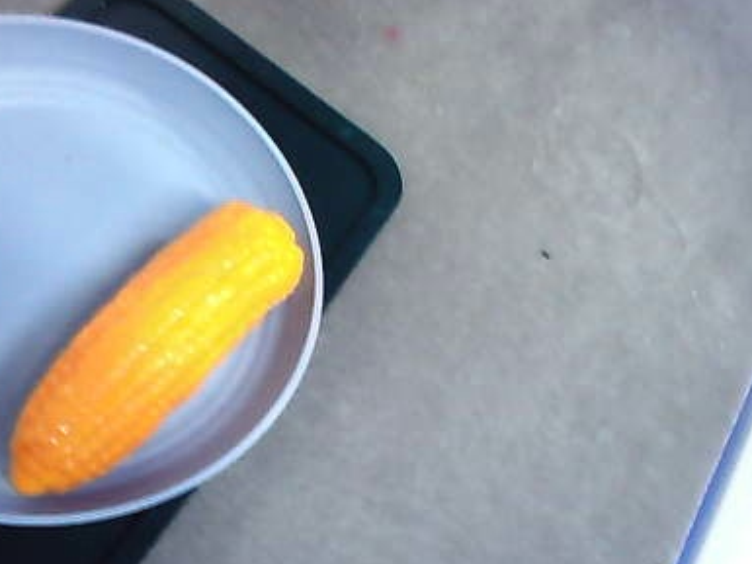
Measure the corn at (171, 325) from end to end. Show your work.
Real size ~ 14.0 cm
Opposite edges: (14, 486), (279, 215)
Size in the image = sqrt((279 - 14)**2 + (486 - 215)**2) = 379 px
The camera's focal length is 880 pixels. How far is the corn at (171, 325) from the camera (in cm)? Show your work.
Distance from the camera = focal length * real size / size in the image = 880 * 14.0 / 379 = 32.5 cm
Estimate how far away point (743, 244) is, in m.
0.491
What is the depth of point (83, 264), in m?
0.359
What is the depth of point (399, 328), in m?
0.408
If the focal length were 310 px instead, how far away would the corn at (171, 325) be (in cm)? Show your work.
Distance from the camera = focal length * real size / size in the image = 310 * 14.0 / 379 = 11.5 cm
